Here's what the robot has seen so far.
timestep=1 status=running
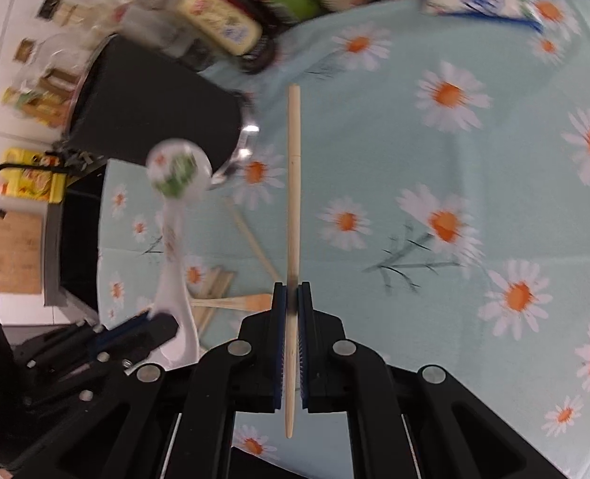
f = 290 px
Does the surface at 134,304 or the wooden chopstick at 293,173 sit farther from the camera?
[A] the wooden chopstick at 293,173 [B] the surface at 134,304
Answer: [B] the surface at 134,304
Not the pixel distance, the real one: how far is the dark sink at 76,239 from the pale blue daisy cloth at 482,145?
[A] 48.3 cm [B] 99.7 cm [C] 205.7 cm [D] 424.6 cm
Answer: [B] 99.7 cm
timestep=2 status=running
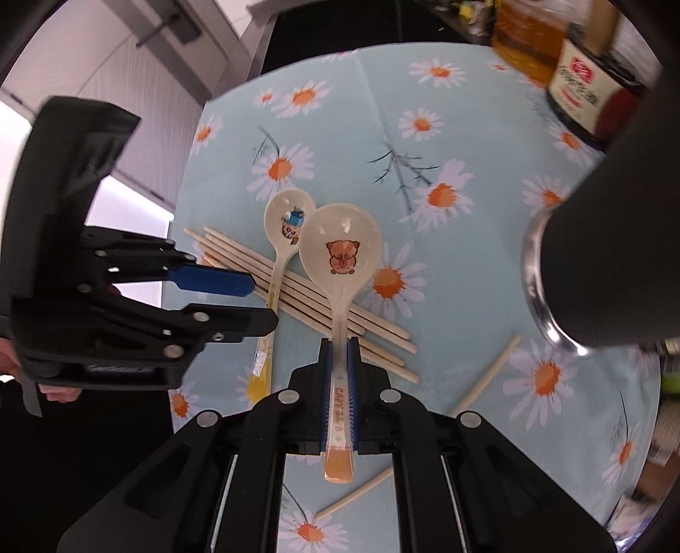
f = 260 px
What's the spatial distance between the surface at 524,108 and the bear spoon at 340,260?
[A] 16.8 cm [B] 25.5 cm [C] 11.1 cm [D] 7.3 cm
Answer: [B] 25.5 cm
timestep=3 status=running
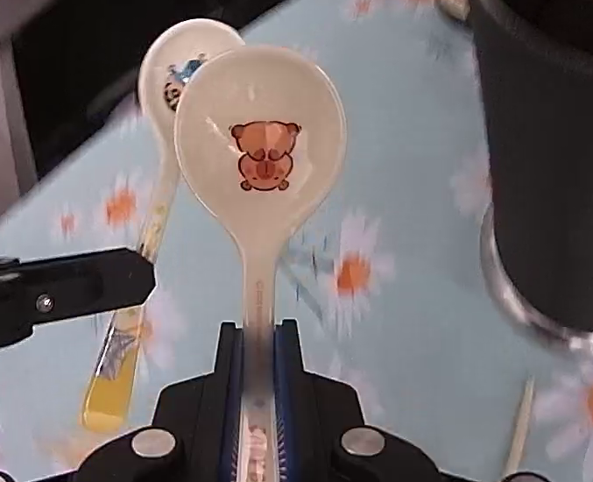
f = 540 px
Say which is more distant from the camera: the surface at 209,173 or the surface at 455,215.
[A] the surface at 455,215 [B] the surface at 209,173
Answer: [A] the surface at 455,215
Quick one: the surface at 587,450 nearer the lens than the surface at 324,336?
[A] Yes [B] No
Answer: [A] Yes
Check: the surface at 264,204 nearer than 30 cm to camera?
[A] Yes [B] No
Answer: [A] Yes
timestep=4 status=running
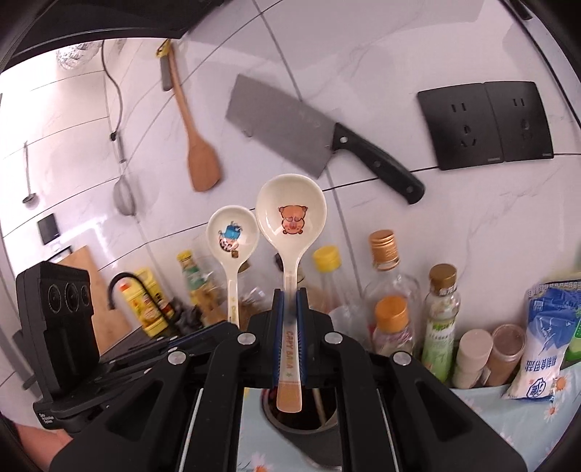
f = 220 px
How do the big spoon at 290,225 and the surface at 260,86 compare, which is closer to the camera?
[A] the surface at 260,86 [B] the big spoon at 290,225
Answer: [B] the big spoon at 290,225
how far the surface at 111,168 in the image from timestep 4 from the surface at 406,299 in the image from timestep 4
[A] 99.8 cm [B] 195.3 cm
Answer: [A] 99.8 cm
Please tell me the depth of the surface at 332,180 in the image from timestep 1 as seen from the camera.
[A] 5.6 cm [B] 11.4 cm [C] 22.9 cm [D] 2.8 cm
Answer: [C] 22.9 cm
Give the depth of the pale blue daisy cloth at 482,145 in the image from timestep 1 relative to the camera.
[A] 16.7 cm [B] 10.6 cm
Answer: [A] 16.7 cm
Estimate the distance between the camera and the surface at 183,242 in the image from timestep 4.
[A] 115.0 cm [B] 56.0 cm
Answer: [B] 56.0 cm
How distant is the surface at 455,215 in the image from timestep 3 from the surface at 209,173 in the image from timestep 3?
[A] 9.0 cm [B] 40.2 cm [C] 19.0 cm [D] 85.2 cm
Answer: [C] 19.0 cm
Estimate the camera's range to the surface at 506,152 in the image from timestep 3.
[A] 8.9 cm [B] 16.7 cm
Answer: [B] 16.7 cm
